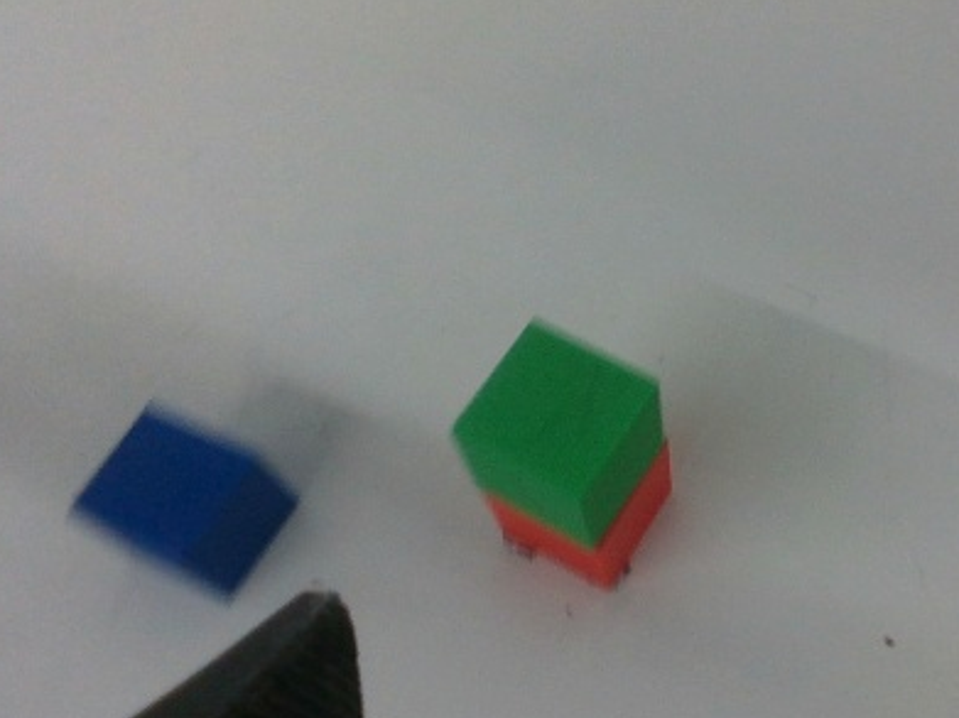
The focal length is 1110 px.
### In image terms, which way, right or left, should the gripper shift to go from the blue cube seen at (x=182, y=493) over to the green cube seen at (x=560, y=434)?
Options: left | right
right

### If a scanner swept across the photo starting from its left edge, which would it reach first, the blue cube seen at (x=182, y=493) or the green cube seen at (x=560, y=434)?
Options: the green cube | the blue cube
the blue cube

